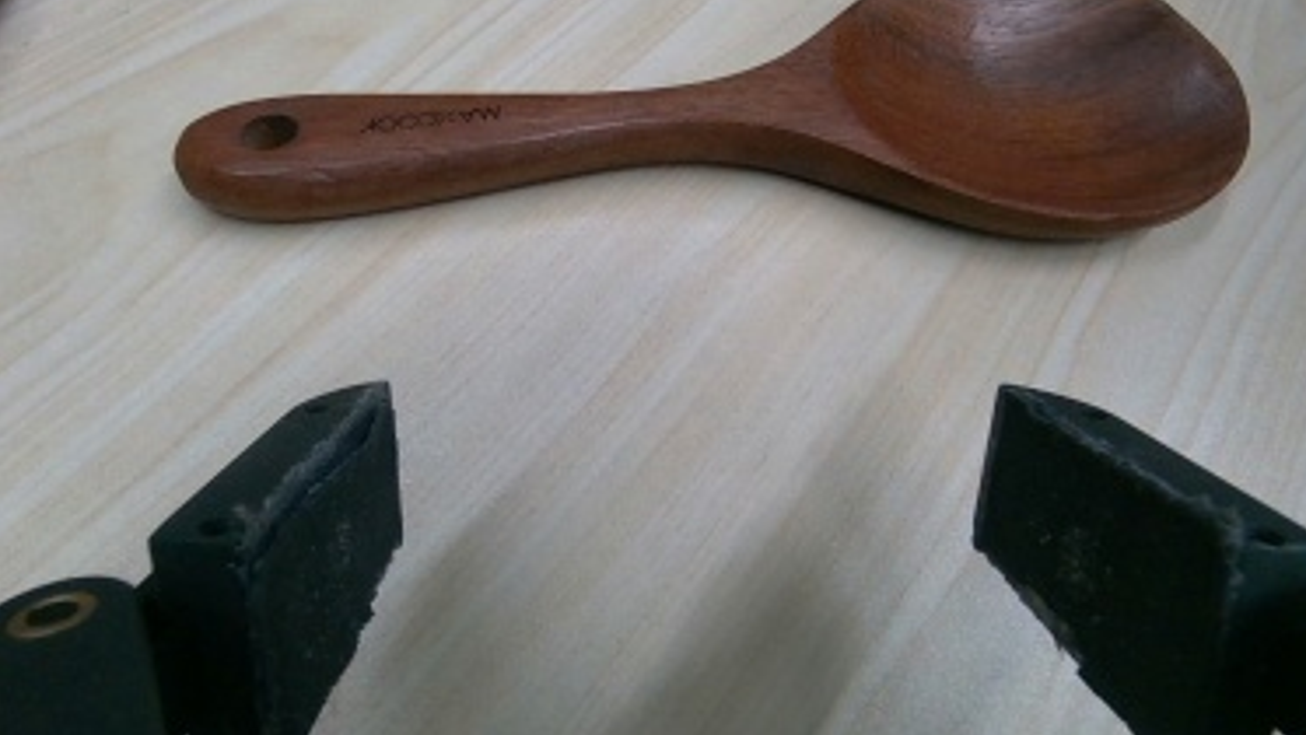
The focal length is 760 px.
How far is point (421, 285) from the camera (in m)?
0.139
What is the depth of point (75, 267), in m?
0.134
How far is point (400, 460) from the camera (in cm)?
12.3
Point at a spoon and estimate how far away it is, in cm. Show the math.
Location: (723, 117)
Opposite edges: (260, 99), (1244, 99)
Span in the image = 1244 - 260 = 984 px
True span ≈ 19.9 cm
Distance from the camera = focal length × true span / span in the image = 760 × 19.9 / 984 = 15.4 cm
